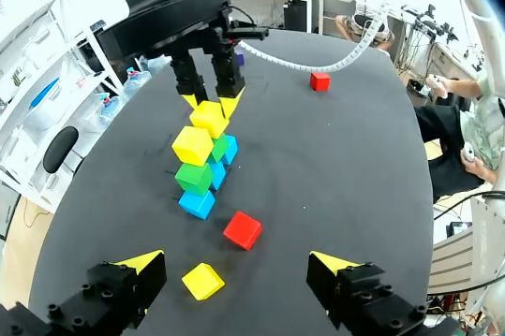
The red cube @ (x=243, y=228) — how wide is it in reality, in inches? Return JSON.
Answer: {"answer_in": 1.4}
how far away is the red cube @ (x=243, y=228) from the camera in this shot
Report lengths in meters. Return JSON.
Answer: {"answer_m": 0.207}
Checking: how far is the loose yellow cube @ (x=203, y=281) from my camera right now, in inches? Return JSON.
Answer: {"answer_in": 7.3}
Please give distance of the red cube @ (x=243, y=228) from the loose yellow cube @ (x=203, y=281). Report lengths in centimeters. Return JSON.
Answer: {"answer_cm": 7.0}
